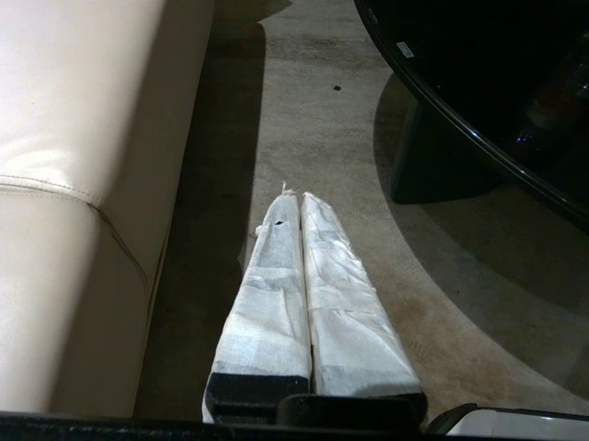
the spot at pixel (358, 63) depth from viewpoint: 108.6 centimetres
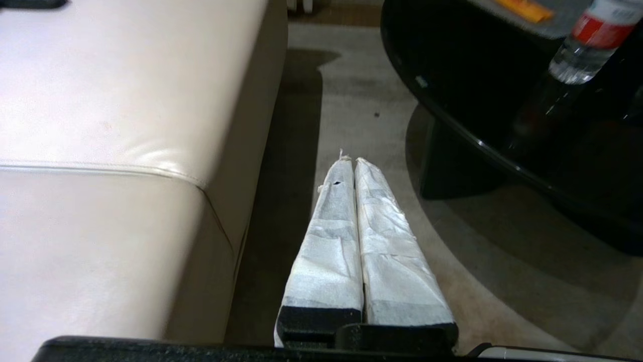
the spot at pixel (509, 223) depth from viewpoint: 85.7 centimetres
